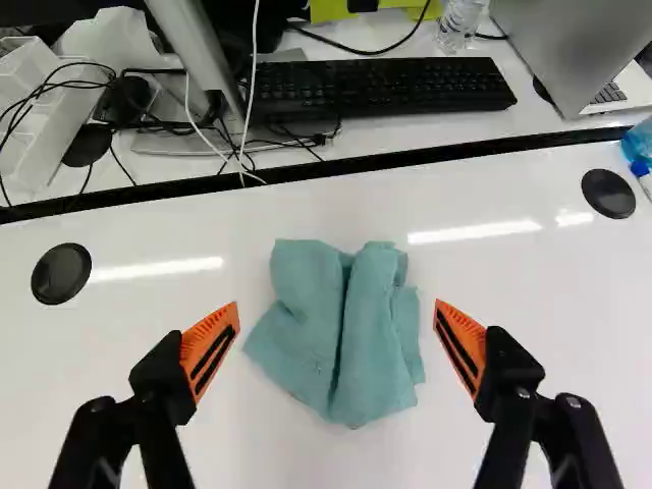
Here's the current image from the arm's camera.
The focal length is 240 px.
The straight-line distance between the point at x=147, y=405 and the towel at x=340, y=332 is 209 millimeters.
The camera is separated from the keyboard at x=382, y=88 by 397 millimeters.
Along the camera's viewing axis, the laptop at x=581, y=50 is 345 millimeters out.
